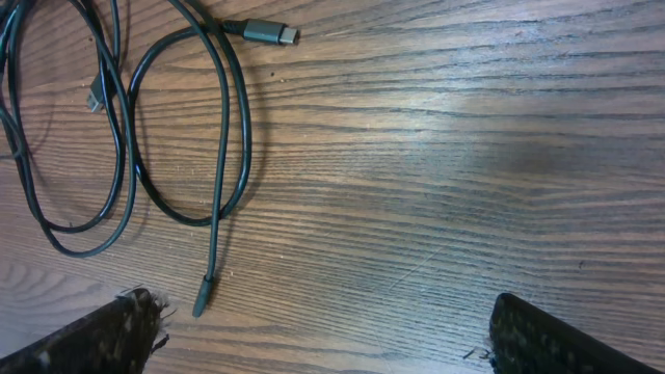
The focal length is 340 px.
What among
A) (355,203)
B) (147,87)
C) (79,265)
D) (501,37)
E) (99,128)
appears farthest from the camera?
(79,265)

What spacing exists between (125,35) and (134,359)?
0.214 m

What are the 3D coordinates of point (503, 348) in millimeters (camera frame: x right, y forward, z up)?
(46, 89, -43)

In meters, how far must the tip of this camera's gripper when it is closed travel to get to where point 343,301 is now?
0.096

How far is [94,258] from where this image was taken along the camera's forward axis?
0.280 m

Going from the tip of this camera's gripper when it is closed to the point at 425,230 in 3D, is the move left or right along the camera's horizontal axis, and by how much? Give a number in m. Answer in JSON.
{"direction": "right", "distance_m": 0.046}

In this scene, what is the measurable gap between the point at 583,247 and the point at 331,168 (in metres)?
0.114

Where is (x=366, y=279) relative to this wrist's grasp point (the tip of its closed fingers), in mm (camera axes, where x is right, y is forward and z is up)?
(19, 83, -15)

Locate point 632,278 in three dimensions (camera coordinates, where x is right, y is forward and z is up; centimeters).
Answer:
(11.8, 13.0, -3.6)

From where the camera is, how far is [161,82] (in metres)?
0.212

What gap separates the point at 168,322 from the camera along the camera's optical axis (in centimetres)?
25.4

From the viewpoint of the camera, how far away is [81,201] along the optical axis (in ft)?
0.892

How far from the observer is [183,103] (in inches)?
8.17

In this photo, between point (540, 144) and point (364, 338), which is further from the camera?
point (364, 338)

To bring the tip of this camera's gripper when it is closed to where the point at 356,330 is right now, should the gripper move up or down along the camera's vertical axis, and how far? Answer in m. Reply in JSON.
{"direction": "down", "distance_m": 0.046}

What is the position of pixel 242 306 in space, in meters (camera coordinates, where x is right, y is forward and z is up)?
(-0.057, 0.219, -0.079)

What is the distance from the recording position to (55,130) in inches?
10.58

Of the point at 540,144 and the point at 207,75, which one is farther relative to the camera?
the point at 207,75

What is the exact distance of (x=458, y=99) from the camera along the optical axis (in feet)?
0.472

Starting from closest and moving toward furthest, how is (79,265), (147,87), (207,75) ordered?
(207,75)
(147,87)
(79,265)

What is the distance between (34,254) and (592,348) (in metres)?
0.420

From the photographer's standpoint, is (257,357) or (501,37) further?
(257,357)

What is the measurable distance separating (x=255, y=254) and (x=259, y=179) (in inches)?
1.86

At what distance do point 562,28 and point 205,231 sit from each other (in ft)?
0.698

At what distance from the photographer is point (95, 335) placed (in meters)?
0.068

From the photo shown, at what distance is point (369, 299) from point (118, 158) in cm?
19.6

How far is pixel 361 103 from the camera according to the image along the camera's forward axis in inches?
6.37
